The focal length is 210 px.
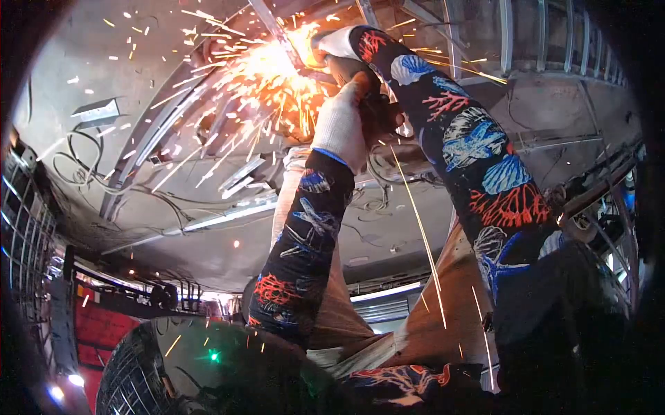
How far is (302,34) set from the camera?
36.1 centimetres

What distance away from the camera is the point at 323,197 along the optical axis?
248 millimetres

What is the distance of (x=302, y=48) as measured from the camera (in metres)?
0.380

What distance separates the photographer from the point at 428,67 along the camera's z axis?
182 mm
